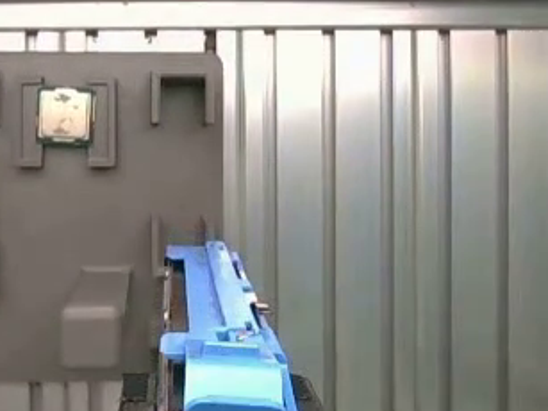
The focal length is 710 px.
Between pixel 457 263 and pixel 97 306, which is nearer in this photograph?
pixel 97 306

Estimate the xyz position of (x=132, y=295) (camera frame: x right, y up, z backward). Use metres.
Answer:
(-0.094, -0.060, -0.470)

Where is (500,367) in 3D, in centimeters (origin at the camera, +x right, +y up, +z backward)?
(15.4, -11.0, -52.3)

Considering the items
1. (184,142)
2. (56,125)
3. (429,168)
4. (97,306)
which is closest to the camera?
(97,306)

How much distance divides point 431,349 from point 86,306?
0.271m

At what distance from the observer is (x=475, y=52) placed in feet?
1.628

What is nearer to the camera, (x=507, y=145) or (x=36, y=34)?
(x=36, y=34)

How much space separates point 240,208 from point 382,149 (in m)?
0.105

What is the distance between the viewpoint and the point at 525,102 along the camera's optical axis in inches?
19.92

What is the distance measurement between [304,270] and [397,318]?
0.072 m

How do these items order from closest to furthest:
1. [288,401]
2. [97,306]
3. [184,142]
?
[288,401] < [97,306] < [184,142]

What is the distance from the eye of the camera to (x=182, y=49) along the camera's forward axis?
18.23 inches

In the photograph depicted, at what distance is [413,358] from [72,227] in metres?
0.249

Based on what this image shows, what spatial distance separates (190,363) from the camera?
0.133 meters

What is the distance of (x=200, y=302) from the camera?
184 mm

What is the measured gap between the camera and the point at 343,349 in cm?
50.3

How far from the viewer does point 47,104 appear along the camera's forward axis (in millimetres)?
433

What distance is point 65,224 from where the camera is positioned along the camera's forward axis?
0.455 metres

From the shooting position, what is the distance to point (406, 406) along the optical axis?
0.515m

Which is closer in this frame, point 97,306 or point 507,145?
point 97,306

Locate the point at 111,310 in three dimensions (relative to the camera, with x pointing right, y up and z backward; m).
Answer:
(-0.077, -0.049, -0.332)

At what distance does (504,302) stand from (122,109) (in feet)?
0.962

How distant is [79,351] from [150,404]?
20.4cm
